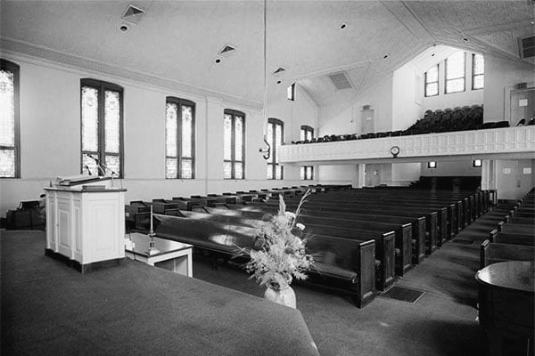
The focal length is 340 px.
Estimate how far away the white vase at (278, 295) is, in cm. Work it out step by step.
Edges: (264, 291), (296, 301)
True span ≈ 29.3 cm
Apparent span = √((296 − 264)² + (301 − 291)²) = 34 px
Depth = focal length × true span ÷ apparent span = 340 × 29.3 ÷ 34 = 293.0 cm
